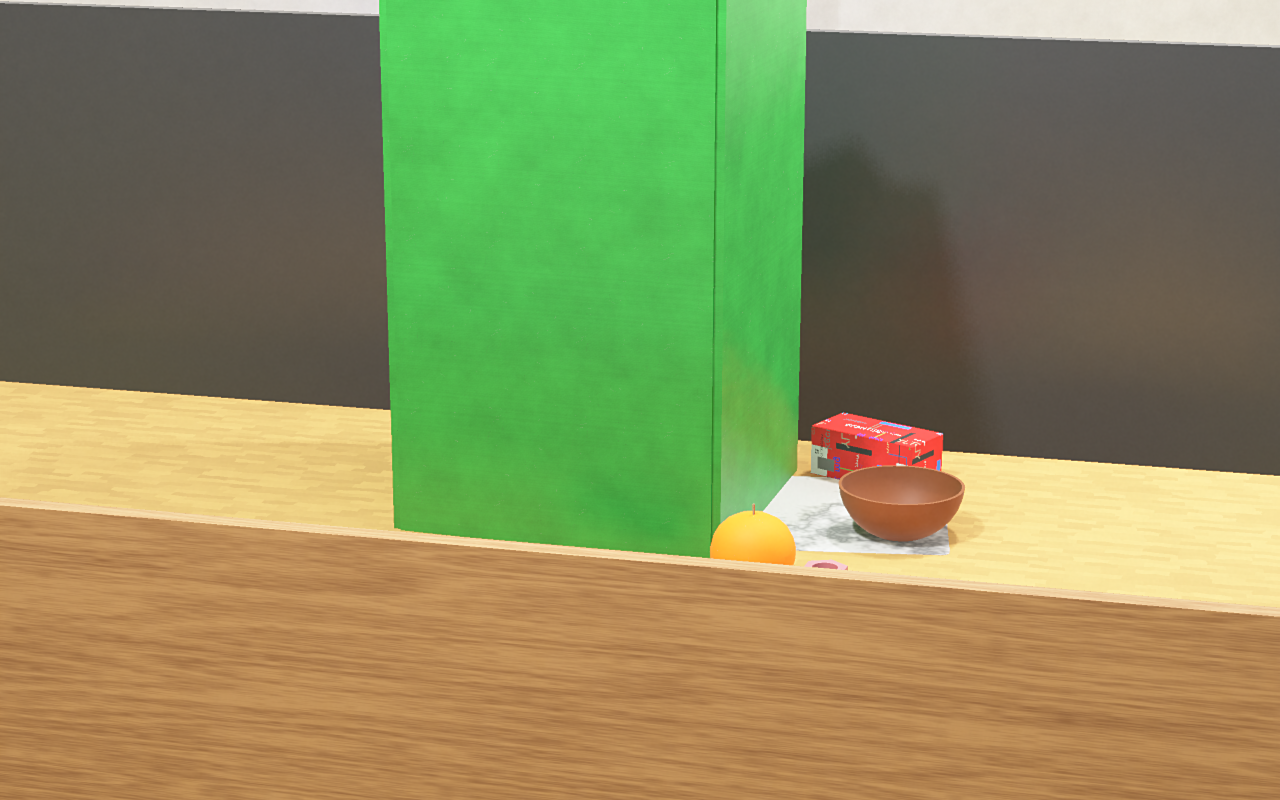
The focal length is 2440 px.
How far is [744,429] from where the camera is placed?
241.6 cm

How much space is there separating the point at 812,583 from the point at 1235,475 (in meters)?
0.857

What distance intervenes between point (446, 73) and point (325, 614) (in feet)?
1.830

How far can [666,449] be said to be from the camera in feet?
7.710

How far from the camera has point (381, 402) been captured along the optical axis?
314.5 cm

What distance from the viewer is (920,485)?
249.7cm

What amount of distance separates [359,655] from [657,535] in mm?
411

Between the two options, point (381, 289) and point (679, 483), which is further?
point (381, 289)

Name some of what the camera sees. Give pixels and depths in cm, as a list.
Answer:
- box [870, 445]: 258.4 cm

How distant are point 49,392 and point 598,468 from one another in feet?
2.884

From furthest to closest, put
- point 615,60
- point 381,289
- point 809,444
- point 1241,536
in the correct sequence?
point 381,289
point 809,444
point 1241,536
point 615,60

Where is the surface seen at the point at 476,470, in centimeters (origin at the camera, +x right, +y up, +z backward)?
(-16.2, -7.0, -241.8)

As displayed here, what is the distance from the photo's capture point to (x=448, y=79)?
231.5 cm

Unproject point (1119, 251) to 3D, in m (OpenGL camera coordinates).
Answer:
(0.562, 0.174, -2.861)

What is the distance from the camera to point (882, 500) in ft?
8.191

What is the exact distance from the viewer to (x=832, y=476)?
2624 mm

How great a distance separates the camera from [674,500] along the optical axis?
7.750 feet

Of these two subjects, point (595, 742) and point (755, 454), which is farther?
point (755, 454)
